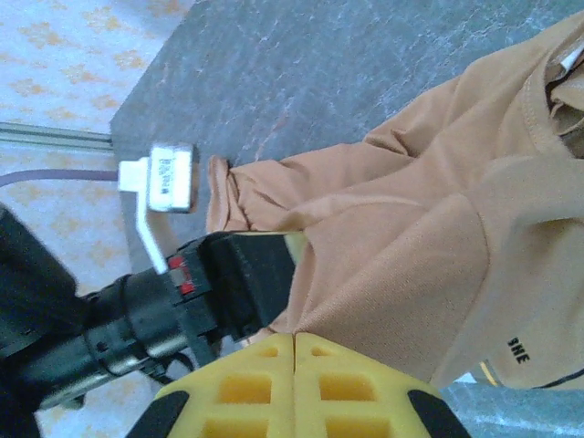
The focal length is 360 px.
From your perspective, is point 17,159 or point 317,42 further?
point 17,159

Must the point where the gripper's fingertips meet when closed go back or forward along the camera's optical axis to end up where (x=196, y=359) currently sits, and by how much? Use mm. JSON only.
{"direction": "forward", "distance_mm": 94}

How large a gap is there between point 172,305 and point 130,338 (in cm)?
3.2

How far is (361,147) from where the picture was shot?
0.310 m

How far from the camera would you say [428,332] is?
0.116 metres

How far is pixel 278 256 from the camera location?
0.708 ft

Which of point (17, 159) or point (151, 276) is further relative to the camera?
point (17, 159)

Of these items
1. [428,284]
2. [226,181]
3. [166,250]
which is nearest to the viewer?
[428,284]

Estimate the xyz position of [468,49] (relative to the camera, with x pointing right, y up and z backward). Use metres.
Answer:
(0.128, 0.123, -0.262)

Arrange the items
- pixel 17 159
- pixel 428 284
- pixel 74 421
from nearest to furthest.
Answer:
1. pixel 428 284
2. pixel 74 421
3. pixel 17 159

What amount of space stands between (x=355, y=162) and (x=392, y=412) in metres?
0.272

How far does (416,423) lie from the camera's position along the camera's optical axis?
5.4cm

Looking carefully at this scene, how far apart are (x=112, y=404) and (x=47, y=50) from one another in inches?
25.73

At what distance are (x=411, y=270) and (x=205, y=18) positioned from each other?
0.517 metres

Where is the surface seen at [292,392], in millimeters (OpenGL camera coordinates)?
(-1, -31, -63)

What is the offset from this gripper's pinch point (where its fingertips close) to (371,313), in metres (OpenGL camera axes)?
(0.023, 0.006, -0.015)

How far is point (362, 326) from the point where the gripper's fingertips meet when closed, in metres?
0.024

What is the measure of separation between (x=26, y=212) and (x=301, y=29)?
2.173 feet

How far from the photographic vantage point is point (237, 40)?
453 millimetres

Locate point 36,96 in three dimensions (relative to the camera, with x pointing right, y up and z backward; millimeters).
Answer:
(-477, 220, -648)

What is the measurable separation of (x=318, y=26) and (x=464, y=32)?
0.153 m

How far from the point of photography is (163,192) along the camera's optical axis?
0.204 meters

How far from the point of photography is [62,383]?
0.200 m

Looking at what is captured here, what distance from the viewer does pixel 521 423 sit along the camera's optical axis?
0.814ft

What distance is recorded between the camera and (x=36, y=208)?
718 mm

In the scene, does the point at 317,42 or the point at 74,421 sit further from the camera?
the point at 74,421

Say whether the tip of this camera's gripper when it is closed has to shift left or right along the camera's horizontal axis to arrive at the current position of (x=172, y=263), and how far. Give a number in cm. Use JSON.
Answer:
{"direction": "left", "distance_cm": 6.8}
